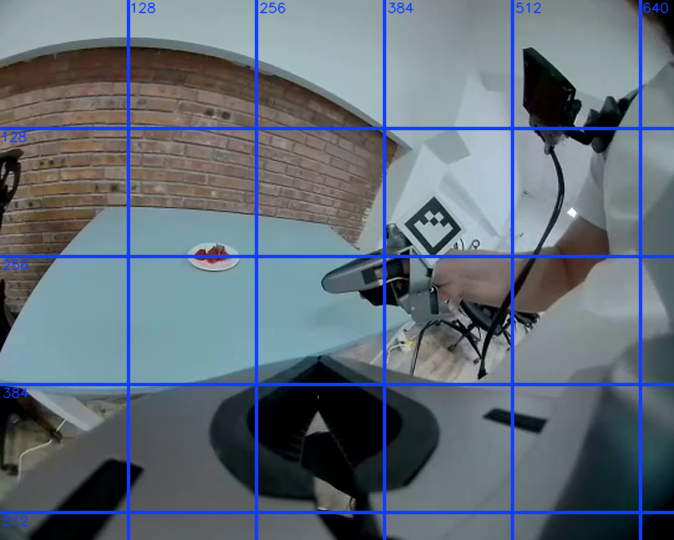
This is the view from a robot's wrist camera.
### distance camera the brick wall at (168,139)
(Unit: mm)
494 mm

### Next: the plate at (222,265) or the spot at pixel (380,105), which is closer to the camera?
the plate at (222,265)

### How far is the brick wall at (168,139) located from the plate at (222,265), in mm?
626 mm

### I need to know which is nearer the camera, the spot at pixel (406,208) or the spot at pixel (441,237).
the spot at pixel (441,237)

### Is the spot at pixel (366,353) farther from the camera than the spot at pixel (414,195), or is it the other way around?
the spot at pixel (414,195)

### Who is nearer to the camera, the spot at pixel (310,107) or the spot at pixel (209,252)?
the spot at pixel (209,252)

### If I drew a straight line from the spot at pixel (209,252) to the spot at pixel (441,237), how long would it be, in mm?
546 mm

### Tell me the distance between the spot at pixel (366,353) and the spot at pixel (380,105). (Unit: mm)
1342 mm

